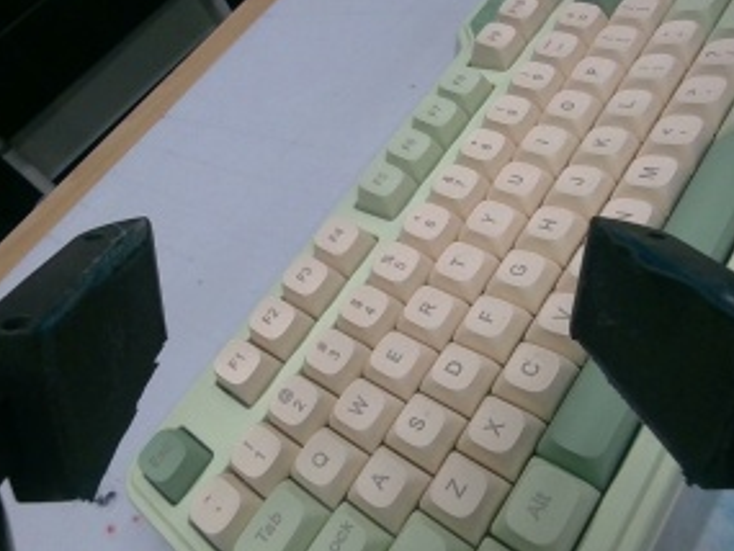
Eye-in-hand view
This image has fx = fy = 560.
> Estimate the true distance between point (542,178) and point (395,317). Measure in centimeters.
6.9 centimeters
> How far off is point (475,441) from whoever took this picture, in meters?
0.147 meters
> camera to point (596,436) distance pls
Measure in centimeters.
13.8 centimeters
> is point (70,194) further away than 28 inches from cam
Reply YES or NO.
NO
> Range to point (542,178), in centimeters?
19.2 centimeters
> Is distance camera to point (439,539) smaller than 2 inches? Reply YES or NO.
NO
